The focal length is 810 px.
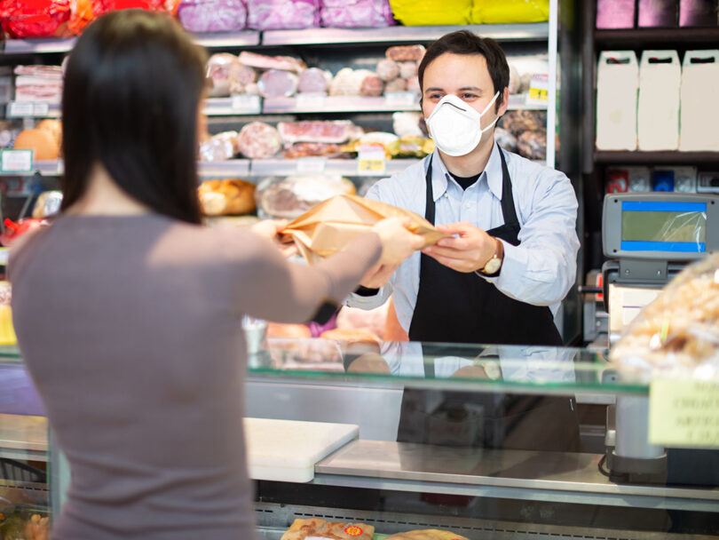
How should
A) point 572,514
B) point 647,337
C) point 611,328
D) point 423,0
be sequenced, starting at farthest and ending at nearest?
1. point 423,0
2. point 611,328
3. point 572,514
4. point 647,337

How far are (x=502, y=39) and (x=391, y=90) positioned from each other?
1.90 feet

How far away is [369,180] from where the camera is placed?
4238 mm

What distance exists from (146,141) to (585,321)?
3.32 metres

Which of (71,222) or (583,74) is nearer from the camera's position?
(71,222)

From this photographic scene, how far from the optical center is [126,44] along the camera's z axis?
89cm

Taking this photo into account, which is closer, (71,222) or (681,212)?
(71,222)

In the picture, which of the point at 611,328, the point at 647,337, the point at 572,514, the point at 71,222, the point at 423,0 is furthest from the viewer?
the point at 423,0

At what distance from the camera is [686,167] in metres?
4.03

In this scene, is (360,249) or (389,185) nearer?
(360,249)

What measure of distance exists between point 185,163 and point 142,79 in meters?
0.10

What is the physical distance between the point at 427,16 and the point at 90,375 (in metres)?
3.25

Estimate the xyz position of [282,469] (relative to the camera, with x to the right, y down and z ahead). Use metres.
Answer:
(-0.15, 0.38, 1.53)

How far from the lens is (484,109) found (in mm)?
2219

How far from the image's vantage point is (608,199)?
207cm

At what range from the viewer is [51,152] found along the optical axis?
4.30 m

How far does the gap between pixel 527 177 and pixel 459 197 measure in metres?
0.20

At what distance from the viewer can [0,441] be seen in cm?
163

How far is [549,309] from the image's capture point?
2.20 m

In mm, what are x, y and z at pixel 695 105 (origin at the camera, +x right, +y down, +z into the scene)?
(1551, -760, 3732)

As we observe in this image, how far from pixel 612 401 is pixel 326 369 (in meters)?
0.59

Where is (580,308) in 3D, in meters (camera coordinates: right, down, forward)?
(1.16, 0.20, 4.22)

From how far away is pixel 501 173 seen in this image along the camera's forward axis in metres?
2.26
